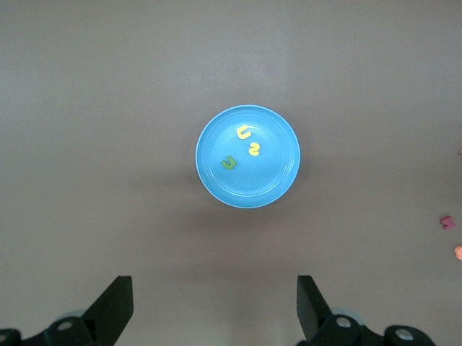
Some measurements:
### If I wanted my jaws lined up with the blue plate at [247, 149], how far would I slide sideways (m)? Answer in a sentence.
It's 0.038 m to the right.

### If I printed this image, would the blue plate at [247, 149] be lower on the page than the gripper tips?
No.

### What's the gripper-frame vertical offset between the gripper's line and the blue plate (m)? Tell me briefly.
0.080 m up relative to the gripper axis.

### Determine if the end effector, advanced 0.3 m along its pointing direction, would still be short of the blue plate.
Yes.

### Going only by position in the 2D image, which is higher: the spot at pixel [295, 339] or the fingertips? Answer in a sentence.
The fingertips are higher in the 2D image.

